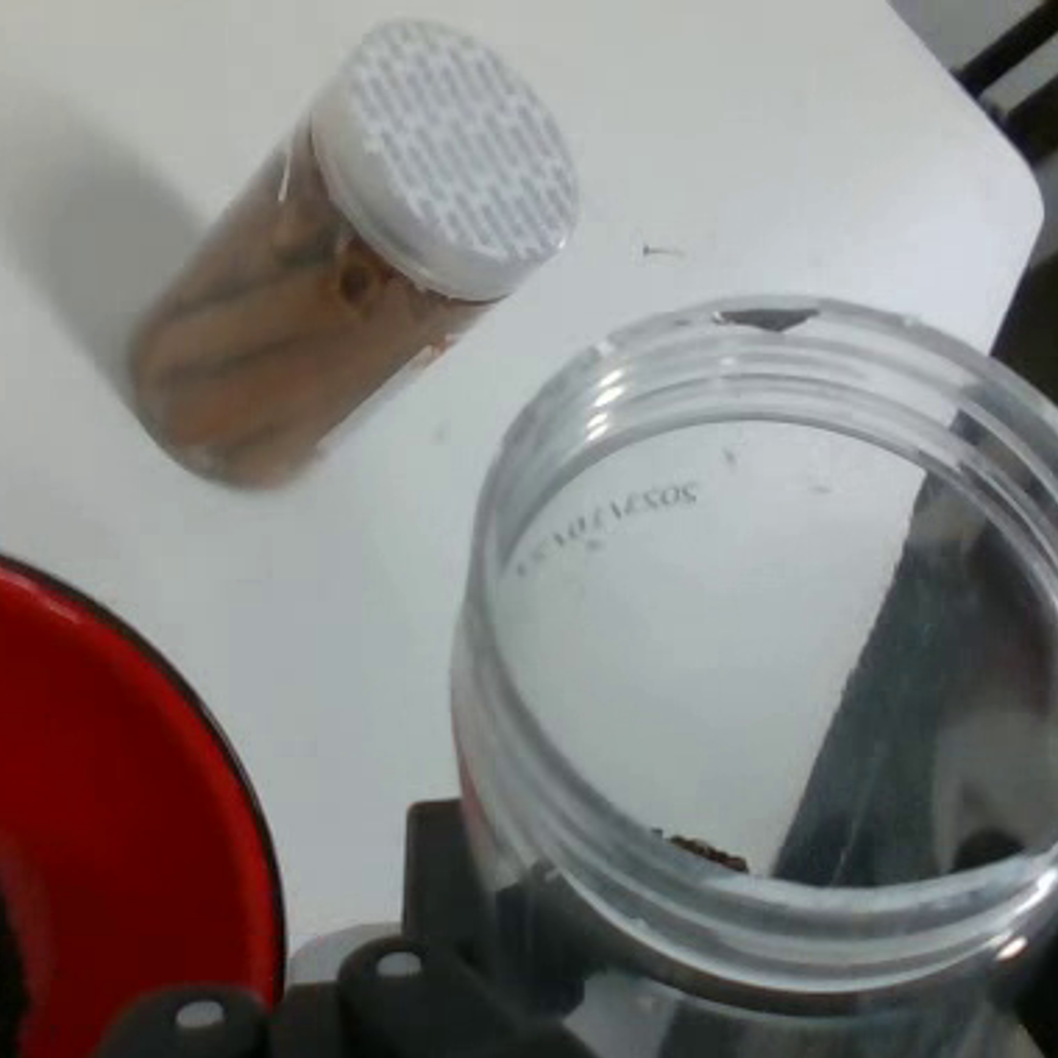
<question>Tell me if the jar near x=416, y=193 would slide into a 25 millimeters opening without touching the sides.</question>
<answer>No.</answer>
<question>Let me know the length of the jar near x=416, y=193.</question>
<answer>130 millimeters.</answer>
